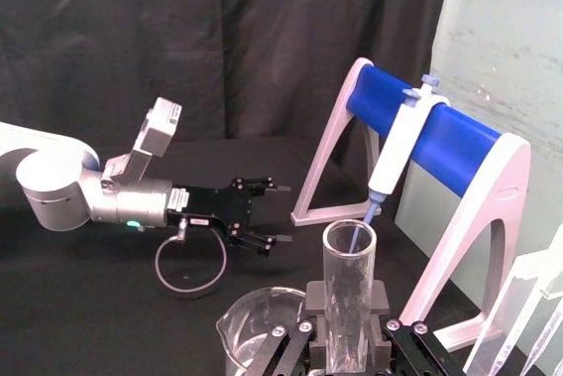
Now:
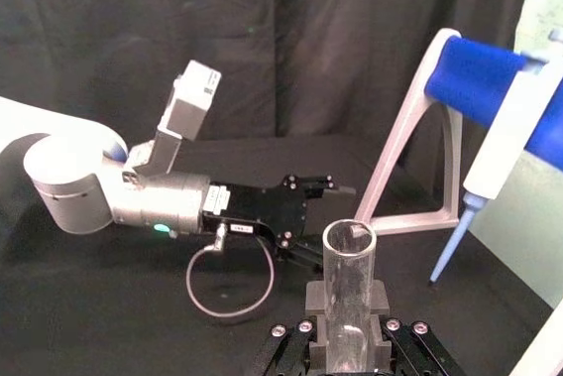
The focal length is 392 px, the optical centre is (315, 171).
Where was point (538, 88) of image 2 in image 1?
[415, 117]
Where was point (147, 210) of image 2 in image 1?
[121, 210]
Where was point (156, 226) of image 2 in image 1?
[128, 222]
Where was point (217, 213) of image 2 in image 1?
[179, 210]
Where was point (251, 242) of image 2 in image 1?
[206, 232]
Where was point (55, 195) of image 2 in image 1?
[43, 201]
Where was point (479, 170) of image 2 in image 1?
[378, 174]
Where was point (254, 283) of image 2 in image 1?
[210, 264]
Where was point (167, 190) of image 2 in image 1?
[137, 194]
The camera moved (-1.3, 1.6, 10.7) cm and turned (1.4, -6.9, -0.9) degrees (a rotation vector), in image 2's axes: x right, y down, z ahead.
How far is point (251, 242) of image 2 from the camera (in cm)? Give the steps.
In image 1: (206, 232)
Lens distortion: small
Without the rotation = (206, 232) rotated by (-1.4, 6.9, 0.9) degrees = (254, 239)
Disparity in x = 254 − 251 = 3 px, too small to triangulate
Estimated depth ≈ 50.2 cm
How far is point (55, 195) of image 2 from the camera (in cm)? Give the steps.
In image 1: (43, 201)
Lens distortion: small
Without the rotation = (43, 201) rotated by (-1.4, 6.9, 0.9) degrees = (107, 205)
Disparity in x = 107 − 55 = 52 px
Pixels from centre = 107 − 315 = -208 px
Depth = (focal length × move right − pixels from centre × move ahead) ÷ disparity = (392 × (-1.3) − (-208) × 10.7) ÷ 52 = (-509.6 − (-2225.6)) ÷ 52 = 1716 ÷ 52 = 33.0 cm
